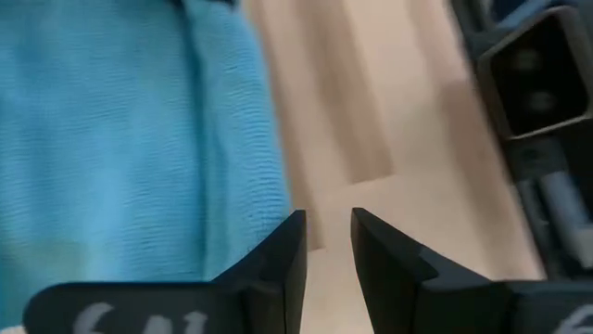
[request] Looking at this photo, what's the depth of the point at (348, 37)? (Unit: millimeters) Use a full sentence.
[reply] In this image, the depth of the point at (348, 37) is roughly 172 mm.
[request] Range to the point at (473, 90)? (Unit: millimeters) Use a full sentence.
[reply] Seen from the camera, the point at (473, 90) lies at a depth of 167 mm.
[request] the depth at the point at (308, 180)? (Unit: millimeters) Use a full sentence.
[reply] From the viewpoint of this photo, the point at (308, 180) is 157 mm away.
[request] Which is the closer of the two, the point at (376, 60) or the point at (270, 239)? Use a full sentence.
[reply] Looking at the point at (376, 60) and the point at (270, 239), the camera sits closer to the point at (270, 239).
